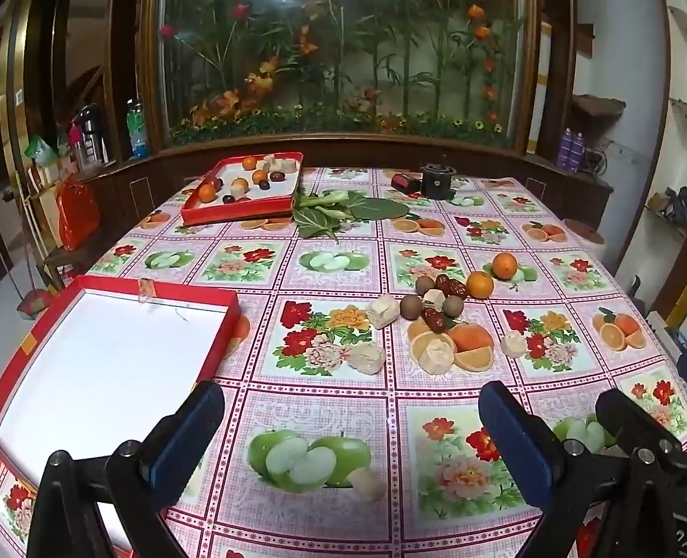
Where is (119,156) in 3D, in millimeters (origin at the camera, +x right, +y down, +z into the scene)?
(-1173, -654, 1178)

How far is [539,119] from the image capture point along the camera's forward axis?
4.045 feet

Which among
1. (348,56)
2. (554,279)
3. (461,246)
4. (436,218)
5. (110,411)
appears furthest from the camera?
(348,56)

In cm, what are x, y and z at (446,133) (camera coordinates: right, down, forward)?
(47.5, -68.6, 125.5)

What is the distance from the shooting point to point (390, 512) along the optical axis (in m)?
0.152

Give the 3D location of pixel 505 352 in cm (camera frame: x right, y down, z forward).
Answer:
(15.7, 7.0, 25.9)

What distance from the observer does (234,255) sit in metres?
0.399

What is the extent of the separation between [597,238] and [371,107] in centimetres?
120.9

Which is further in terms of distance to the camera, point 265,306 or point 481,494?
point 265,306

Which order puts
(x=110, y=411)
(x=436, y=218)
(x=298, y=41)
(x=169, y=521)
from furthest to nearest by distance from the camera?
1. (x=298, y=41)
2. (x=436, y=218)
3. (x=110, y=411)
4. (x=169, y=521)

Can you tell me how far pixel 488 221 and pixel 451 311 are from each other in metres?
0.288

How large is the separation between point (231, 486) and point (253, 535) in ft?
0.130

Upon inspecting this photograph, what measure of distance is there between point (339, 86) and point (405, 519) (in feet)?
4.758

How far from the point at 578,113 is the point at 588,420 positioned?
1.649 m

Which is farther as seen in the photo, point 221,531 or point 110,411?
point 110,411

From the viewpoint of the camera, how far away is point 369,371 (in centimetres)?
24.5

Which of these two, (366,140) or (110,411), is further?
(366,140)

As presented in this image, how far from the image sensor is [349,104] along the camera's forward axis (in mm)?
1219

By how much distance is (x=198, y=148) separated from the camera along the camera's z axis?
3.923 ft

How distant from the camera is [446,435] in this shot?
0.199 metres

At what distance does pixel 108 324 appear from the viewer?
0.272 metres

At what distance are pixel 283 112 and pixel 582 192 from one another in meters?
1.509

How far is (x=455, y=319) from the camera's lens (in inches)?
11.88
